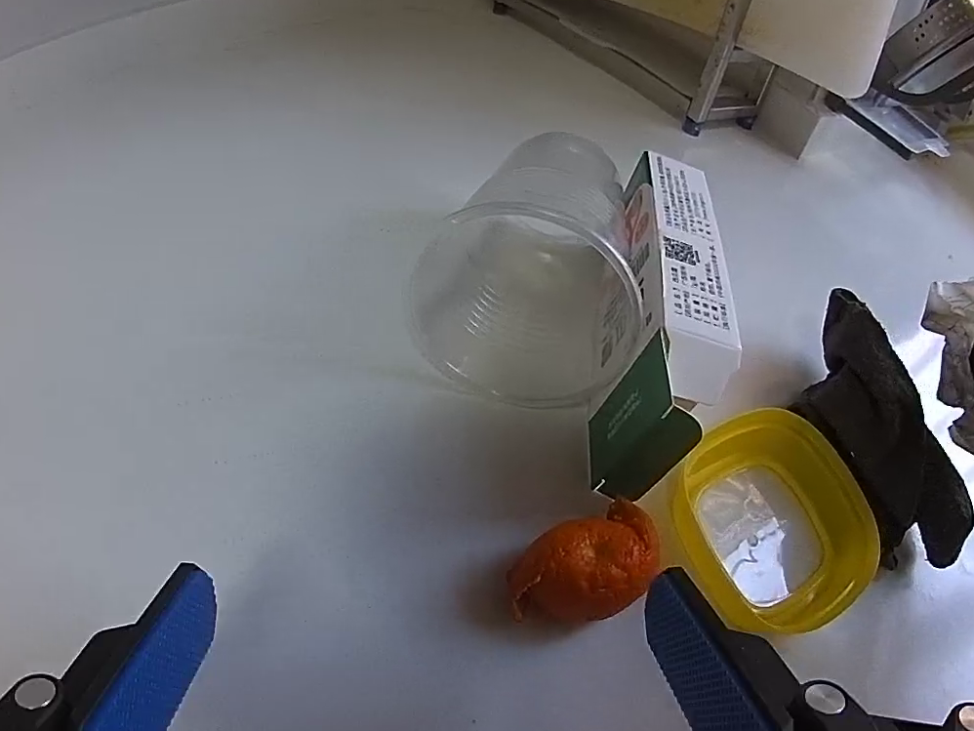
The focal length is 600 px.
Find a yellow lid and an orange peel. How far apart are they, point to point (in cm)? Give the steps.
Yellow lid: pixel (774, 519), depth ≈ 17.6 cm
Orange peel: pixel (584, 563), depth ≈ 13.9 cm
Difference in the image plane ≈ 7.9 cm
Depth difference = 17.6 − 13.9 = 3.7 cm
Straight-line distance = √(difference in the image plane² + depth difference²) = √(7.9² + 3.7²) = 8.7 cm
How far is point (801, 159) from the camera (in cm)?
34.1
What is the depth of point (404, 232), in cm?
23.4
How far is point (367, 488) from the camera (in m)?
0.17
